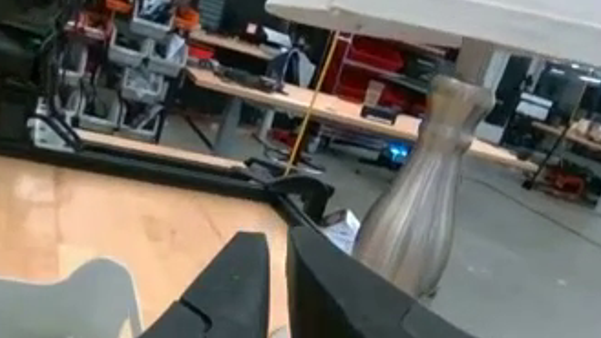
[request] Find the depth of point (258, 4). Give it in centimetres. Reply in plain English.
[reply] In this image, the depth of point (258, 4) is roughly 410.7 centimetres.
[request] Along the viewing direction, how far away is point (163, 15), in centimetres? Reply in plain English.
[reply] Seen from the camera, point (163, 15) lies at a depth of 213.2 centimetres.
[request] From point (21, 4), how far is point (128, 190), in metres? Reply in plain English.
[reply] The distance from point (21, 4) to point (128, 190) is 0.265 metres.
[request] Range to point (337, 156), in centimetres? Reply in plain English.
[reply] Seen from the camera, point (337, 156) lies at a depth of 443.0 centimetres.
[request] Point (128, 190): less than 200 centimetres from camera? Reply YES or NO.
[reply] YES
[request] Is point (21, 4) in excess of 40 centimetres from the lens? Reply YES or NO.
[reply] YES
